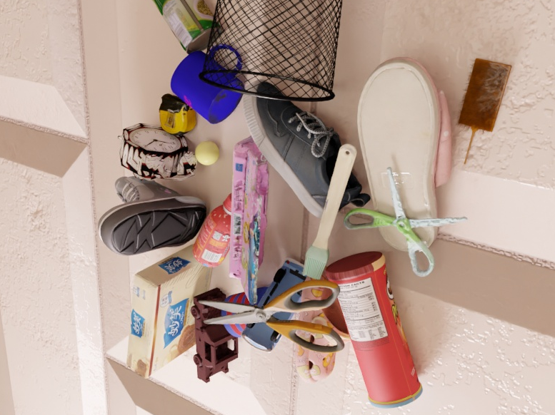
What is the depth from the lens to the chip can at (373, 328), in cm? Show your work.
Opposite edges: (348, 255), (390, 406)
Physical size across the view ≈ 22.9 cm
Size in the image = √((390 − 348)² + (406 − 255)²) = 157 px
Focal length ≈ 660 px
Distance from the camera = focal length × physical size / size in the image = 660 × 22.9 / 157 = 96.3 cm
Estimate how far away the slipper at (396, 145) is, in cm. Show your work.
Opposite edges: (408, 58), (408, 218)
Physical size across the view ≈ 21.0 cm
Size in the image = 218 − 58 = 160 px
Distance from the camera = focal length × physical size / size in the image = 660 × 21.0 / 160 = 86.6 cm
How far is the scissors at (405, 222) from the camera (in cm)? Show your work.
Opposite edges: (347, 212), (433, 269)
Physical size across the view ≈ 13.8 cm
Size in the image = √((433 − 347)² + (269 − 212)²) = 103 px
Distance from the camera = focal length × physical size / size in the image = 660 × 13.8 / 103 = 88.4 cm
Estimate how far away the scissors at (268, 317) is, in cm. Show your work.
Opposite edges: (198, 302), (339, 290)
Physical size across the view ≈ 20.7 cm
Size in the image = √((339 − 198)² + (302 − 290)²) = 142 px
Distance from the camera = focal length × physical size / size in the image = 660 × 20.7 / 142 = 96.2 cm
